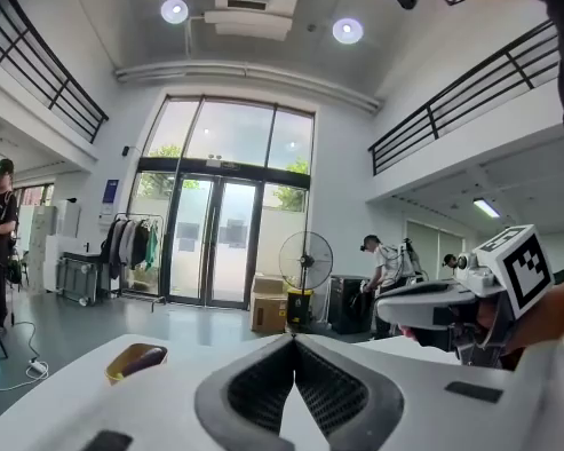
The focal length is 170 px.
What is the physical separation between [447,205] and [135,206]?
6945mm

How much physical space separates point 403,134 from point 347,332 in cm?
377.3

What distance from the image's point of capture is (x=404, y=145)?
2.787 m

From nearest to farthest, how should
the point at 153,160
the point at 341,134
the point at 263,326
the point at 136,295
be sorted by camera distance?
the point at 263,326, the point at 136,295, the point at 153,160, the point at 341,134

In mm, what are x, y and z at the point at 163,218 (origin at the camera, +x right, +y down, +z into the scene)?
(-2100, -180, 2771)

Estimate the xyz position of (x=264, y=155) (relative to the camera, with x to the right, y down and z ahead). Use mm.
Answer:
(-367, -1495, 3600)

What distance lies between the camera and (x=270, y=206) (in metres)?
3.456

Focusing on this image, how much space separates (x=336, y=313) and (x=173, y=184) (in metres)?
3.753

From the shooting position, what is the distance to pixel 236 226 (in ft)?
10.729

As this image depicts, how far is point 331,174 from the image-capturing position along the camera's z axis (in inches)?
139.25

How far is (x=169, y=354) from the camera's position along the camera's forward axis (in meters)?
0.389

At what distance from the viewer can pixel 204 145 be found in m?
3.430

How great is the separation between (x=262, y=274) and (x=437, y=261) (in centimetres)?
477.0

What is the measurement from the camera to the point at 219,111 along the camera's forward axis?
3.632m

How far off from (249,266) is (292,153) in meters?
2.538

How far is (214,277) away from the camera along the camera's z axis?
119.93 inches

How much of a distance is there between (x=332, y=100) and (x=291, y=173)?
2.279m

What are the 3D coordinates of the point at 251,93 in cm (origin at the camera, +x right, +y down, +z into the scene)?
(-73.1, -307.4, 357.4)

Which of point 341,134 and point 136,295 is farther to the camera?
point 341,134

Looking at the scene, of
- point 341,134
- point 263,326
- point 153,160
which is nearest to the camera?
point 263,326

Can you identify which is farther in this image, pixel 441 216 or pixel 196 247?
pixel 441 216

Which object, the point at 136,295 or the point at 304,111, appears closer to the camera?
the point at 136,295

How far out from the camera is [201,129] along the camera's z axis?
348.7 cm
